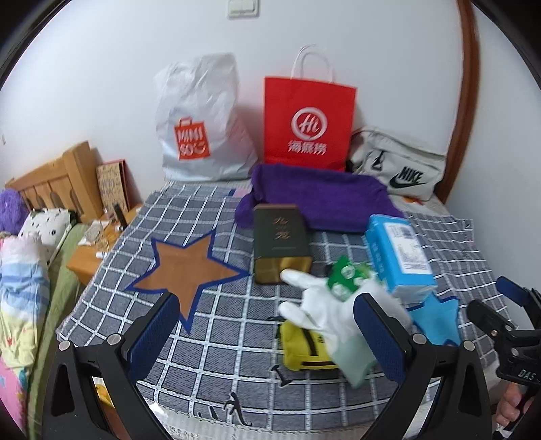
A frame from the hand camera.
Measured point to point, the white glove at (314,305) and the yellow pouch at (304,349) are 5.1 cm apart.
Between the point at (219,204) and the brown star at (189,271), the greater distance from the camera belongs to the point at (219,204).
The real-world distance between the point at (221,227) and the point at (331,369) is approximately 30.3 cm.
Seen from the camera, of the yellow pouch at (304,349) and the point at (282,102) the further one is the point at (282,102).
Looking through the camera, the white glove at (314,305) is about 21.6 cm away.
